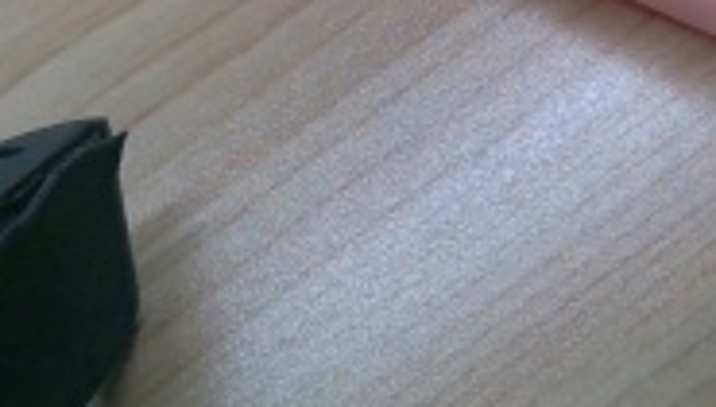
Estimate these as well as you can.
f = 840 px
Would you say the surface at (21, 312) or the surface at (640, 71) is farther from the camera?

The surface at (640, 71).

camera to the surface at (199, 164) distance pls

10.6 centimetres.

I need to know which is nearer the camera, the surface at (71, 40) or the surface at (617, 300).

The surface at (617, 300).

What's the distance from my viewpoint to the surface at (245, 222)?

10.2 centimetres.

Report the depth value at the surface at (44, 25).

11.6 centimetres.

